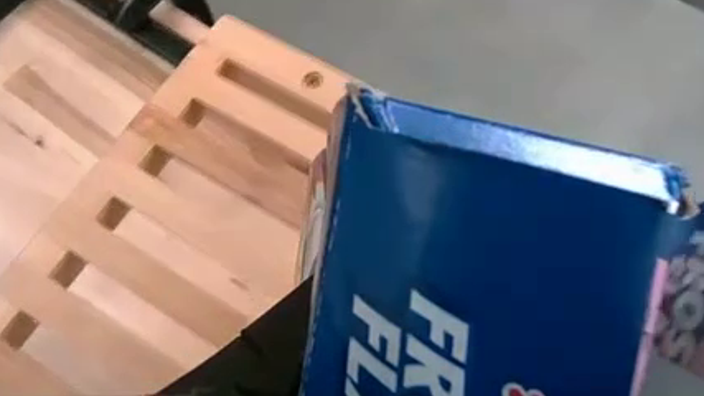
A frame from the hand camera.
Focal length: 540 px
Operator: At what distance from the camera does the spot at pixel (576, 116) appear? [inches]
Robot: Around 54 in
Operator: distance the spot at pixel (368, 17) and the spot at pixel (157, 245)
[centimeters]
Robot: Around 141 cm
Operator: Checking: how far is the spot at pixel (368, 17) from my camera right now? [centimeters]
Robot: Around 151 cm
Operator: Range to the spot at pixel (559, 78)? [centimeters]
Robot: Around 142 cm
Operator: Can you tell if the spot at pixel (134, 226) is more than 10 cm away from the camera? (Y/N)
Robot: Y
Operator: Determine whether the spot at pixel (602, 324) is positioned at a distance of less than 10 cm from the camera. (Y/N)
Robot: Y
